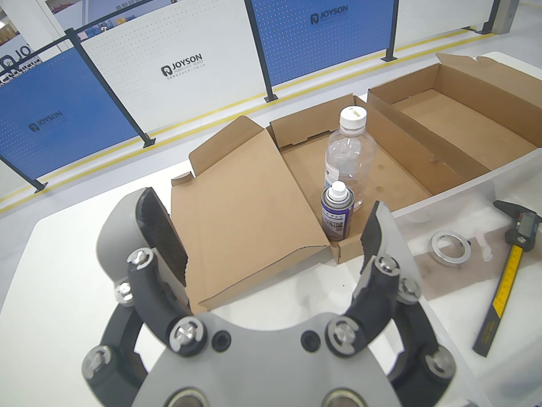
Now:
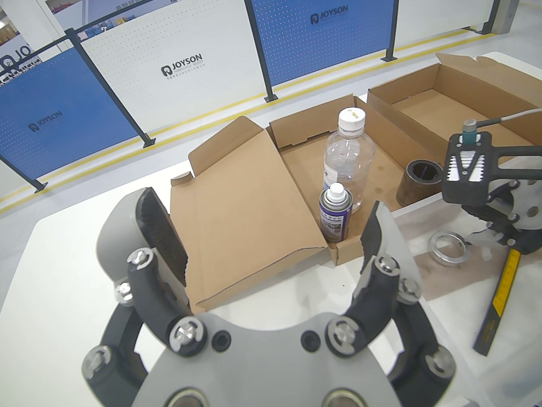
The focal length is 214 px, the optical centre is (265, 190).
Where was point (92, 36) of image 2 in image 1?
[92, 36]
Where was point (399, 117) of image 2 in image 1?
[399, 117]
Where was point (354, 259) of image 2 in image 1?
[354, 258]
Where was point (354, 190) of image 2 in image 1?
[355, 188]
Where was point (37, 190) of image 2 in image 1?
[37, 190]
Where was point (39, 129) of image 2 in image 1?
[39, 129]
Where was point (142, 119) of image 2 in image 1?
[142, 119]
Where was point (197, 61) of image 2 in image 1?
[197, 61]
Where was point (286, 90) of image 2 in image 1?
[286, 90]
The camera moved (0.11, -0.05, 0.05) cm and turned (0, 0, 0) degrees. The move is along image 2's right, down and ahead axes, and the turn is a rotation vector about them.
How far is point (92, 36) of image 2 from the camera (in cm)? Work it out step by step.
Match in image 1: (92, 36)
Lens distortion: too large to triangulate
Depth by eye ≈ 167.1 cm
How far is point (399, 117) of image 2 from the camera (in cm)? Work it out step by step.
Match in image 1: (399, 117)
Lens distortion: small
With the camera's turn undone = (399, 117) rotated by (0, 0, 0) degrees = (399, 117)
Parallax in x = 399 − 399 = 0 px, too small to triangulate
Depth by eye ≈ 42.0 cm
